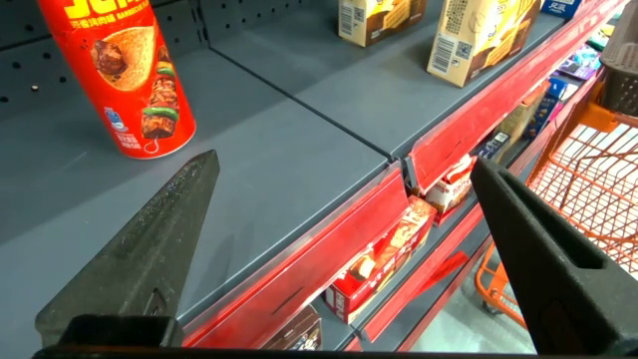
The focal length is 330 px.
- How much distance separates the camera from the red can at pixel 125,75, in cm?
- From where the picture was taken, the red can at pixel 125,75 is about 21.9 cm away.
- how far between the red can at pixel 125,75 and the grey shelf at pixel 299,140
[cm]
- From the red can at pixel 125,75 to the grey shelf at pixel 299,140 it is 13.2 cm.
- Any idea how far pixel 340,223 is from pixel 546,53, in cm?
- Straight-line distance, pixel 340,223 to pixel 546,53: 34.7 cm.
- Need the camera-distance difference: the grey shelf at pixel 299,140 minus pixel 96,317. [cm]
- Along the depth axis, the grey shelf at pixel 299,140 lies beyond pixel 96,317 by 20.9 cm.
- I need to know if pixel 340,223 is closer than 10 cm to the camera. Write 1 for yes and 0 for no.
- 0
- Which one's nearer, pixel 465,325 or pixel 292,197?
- When pixel 465,325 and pixel 292,197 are compared by distance to the camera, the closer is pixel 292,197.
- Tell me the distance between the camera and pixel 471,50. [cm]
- Pixel 471,50 has a depth from the camera of 30.3 cm.
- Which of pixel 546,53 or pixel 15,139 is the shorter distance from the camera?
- From the camera's viewpoint, the closer of pixel 546,53 and pixel 15,139 is pixel 15,139.
